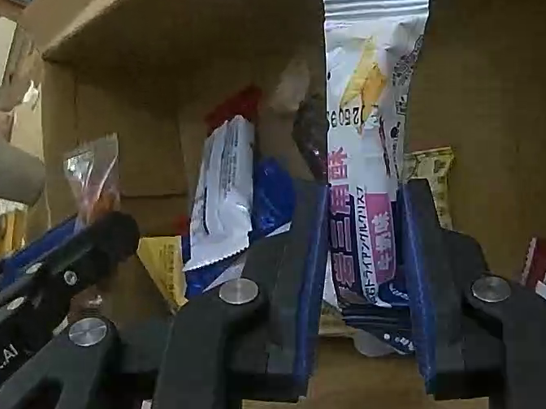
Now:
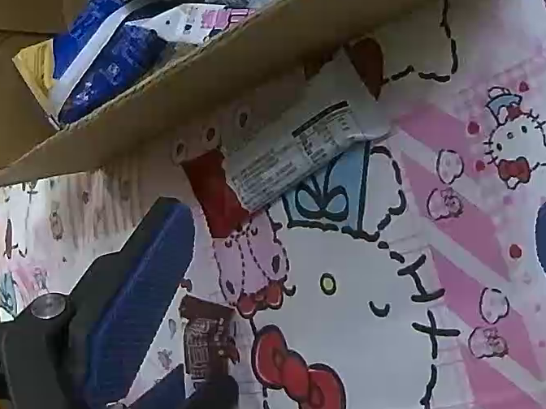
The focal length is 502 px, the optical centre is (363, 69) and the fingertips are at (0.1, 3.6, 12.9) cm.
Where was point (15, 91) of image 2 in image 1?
[136, 281]
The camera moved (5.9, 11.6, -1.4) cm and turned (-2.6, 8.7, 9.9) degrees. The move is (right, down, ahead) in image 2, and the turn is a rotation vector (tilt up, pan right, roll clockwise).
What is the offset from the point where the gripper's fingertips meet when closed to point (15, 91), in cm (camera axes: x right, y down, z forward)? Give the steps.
Same point in image 1: (136, 281)
Lens distortion: too large to triangulate
Depth: about 25.4 cm
Right of the camera: about -21.4 cm
Down from the camera: about 1.4 cm
Offset = (right, down, depth) - fingertips = (-21.4, 1.4, 25.4) - (0.1, 3.6, 12.9) = (-21.5, -2.2, 12.5) cm
Between the fingers? no
